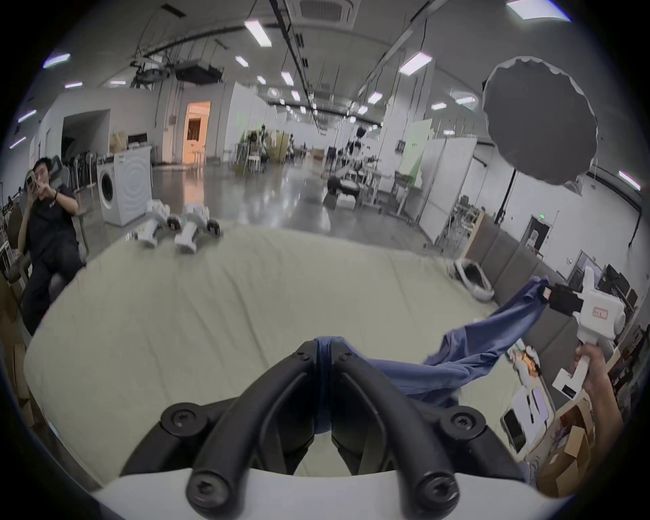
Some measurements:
distance between the spot at [271, 122] and the spot at [179, 305] (meters): 7.71
viewer distance to the spot at [179, 305] (meters): 0.43
the spot at [349, 374] camera distance (meters): 0.08
depth at the spot at [271, 122] (meters): 5.79
the spot at [349, 114] depth (meters): 5.67
